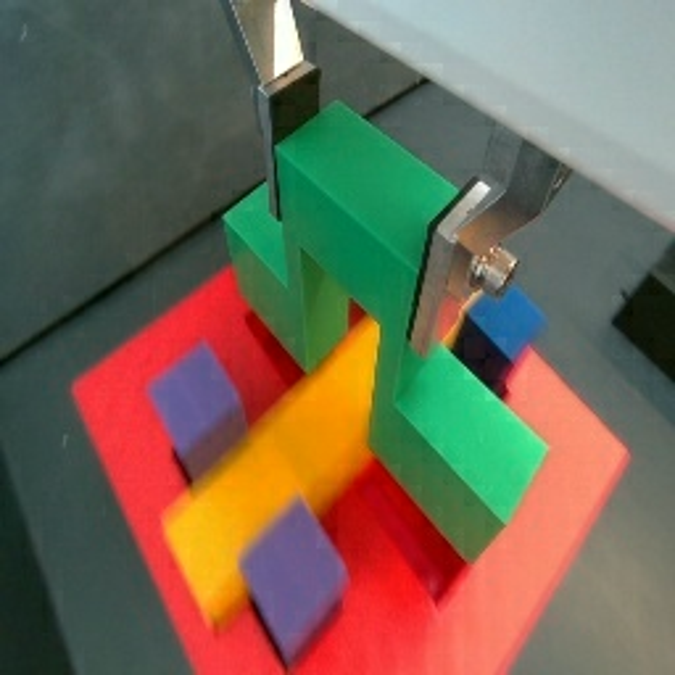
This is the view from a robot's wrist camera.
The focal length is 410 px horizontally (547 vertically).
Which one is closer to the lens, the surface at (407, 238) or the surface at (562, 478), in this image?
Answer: The surface at (407, 238).
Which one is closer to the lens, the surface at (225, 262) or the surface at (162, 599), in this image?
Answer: The surface at (162, 599).
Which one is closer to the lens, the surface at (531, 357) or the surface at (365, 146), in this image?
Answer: The surface at (365, 146).
